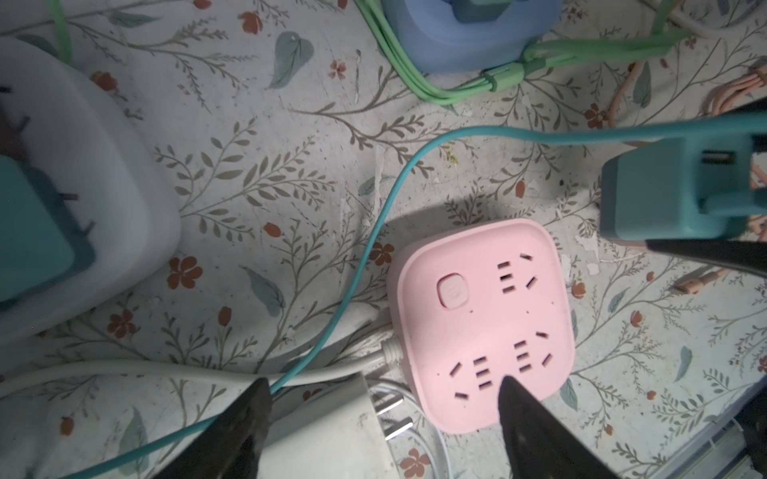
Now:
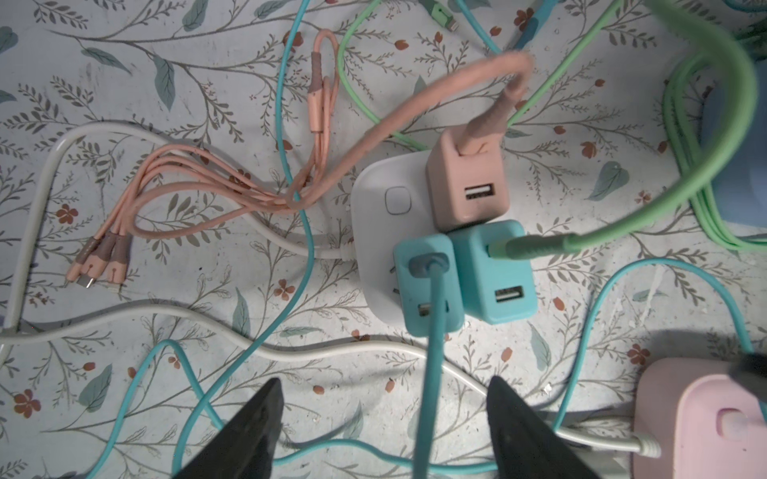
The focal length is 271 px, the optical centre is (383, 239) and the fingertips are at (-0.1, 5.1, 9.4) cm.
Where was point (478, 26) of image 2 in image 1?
out of view
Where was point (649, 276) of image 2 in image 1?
[370, 162]
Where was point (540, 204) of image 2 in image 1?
[207, 111]
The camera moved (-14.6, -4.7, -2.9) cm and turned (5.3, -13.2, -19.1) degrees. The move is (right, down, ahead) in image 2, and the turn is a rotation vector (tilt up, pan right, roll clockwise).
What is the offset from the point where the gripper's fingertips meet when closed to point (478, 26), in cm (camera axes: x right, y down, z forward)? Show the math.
Same point in image 1: out of view, so can't triangulate
Depth ≈ 18.7 cm
Right of the camera ≈ 6.6 cm
Down from the camera ≈ -13.8 cm
From the fingertips = (right, down, depth) − fingertips = (6.6, -13.8, 18.7) − (-0.1, 5.1, 9.4) = (6.7, -18.9, 9.3) cm
Between the fingers? no
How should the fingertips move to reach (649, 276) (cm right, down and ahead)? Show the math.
Same point in image 1: (370, 162)
Lens distortion: small
Corrected for the turn = (370, 162) rotated by (-5.3, 13.2, 19.1) degrees = (454, 197)
Disparity in x = 454 − 649 = -195 px
Pixels from centre = 454 − 383 = 71 px
Depth = (focal length × move right − pixels from centre × move ahead) / disparity = (271 × (-14.6) − 71 × (-2.9)) / (-195) = (-3956.6 − (-205.9)) / (-195) = -3750.7 / (-195) = 19.2 cm
Right of the camera ≈ 19.0 cm
Down from the camera ≈ 2.5 cm
From the fingertips = (right, down, depth) − fingertips = (19.0, 2.5, 19.2) − (-0.1, 5.1, 9.4) = (19.1, -2.6, 9.8) cm
Between the fingers? no
